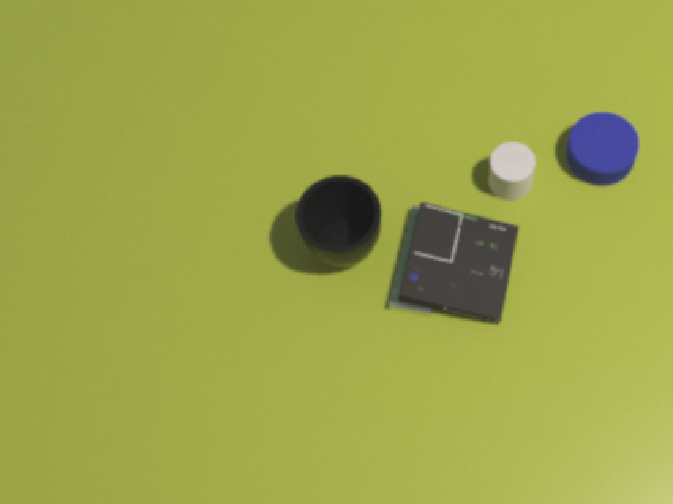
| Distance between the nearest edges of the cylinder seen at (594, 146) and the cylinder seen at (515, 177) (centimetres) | 3.0 cm |
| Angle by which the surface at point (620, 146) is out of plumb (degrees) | 90° |
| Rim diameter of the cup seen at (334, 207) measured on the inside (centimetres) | 5.1 cm |
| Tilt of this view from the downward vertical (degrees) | 24° |
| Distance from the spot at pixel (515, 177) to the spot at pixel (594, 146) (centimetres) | 6.8 cm |
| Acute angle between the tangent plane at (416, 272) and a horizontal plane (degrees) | 9° |
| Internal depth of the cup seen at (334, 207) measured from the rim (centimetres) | 4.6 cm |
